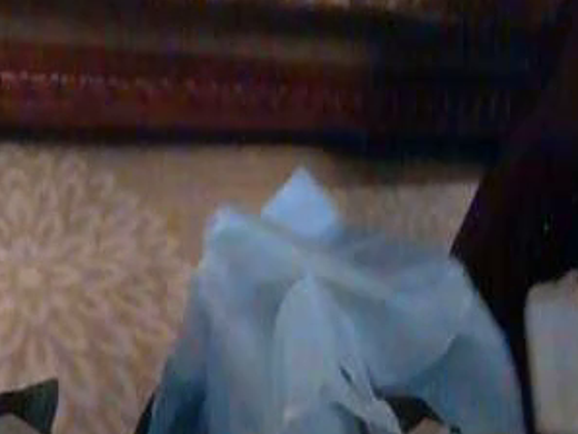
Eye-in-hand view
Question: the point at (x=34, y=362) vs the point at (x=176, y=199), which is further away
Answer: It would be the point at (x=176, y=199).

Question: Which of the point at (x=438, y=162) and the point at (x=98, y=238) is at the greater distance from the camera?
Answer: That's the point at (x=438, y=162).

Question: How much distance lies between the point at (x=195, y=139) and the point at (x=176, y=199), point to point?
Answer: approx 5.6 inches

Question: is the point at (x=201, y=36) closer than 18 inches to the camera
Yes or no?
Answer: no

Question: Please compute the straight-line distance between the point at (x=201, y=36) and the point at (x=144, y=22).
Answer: That's roughly 3.6 inches.

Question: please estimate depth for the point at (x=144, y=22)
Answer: Its depth is about 33.7 inches.

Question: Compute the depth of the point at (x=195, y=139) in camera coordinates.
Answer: I'd estimate 42.8 inches.

